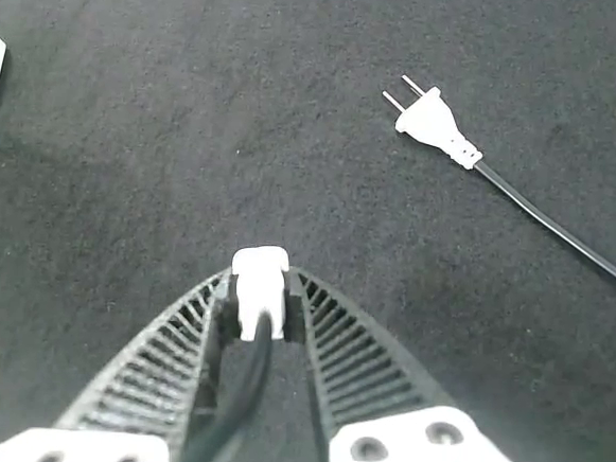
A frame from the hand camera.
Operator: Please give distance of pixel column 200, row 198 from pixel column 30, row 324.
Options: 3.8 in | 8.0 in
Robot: 3.8 in
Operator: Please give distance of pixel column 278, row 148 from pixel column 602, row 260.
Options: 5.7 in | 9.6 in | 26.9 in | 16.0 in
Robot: 5.7 in
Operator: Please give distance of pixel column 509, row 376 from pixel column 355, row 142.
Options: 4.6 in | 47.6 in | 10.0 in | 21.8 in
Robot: 4.6 in
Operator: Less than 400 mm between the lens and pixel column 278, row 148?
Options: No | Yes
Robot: Yes
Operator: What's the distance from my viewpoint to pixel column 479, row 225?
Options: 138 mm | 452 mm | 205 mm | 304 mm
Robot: 205 mm
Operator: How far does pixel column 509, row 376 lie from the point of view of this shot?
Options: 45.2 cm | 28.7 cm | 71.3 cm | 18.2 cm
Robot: 18.2 cm
